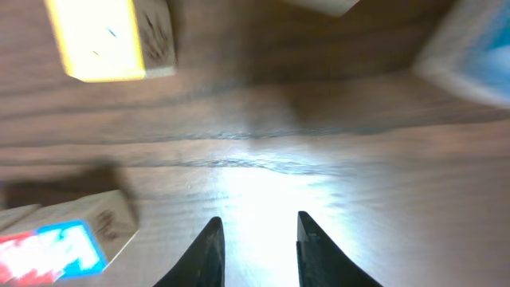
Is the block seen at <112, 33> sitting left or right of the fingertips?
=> left
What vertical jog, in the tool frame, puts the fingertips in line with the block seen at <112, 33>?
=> 2.7in up
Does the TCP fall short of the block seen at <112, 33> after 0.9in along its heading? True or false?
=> true
